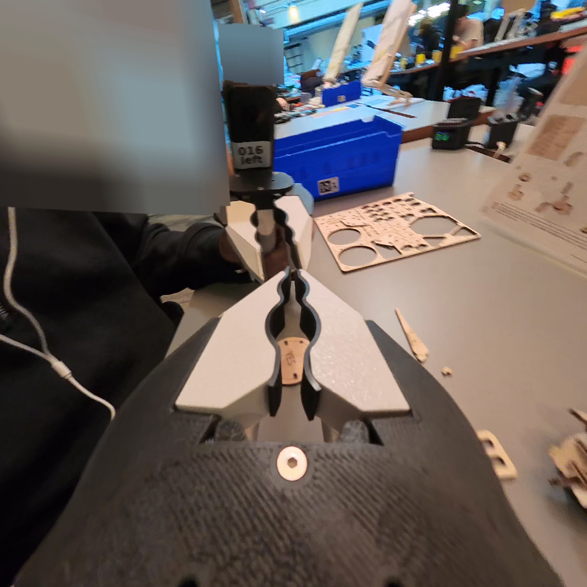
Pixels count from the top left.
Between point column 578, row 329 and the cut-out wooden sheet at column 394, row 231, the one that lies farther from the camera is the cut-out wooden sheet at column 394, row 231.
The disc at column 291, row 362 is at a depth of 237 mm.
Of point column 28, row 246 and point column 448, row 27, the camera is farther from point column 448, row 27.
From where the picture was taken, point column 493, row 453 is about 154 mm away.
The actual distance between point column 187, row 251 and the disc at column 291, row 362 is close to 238 mm.
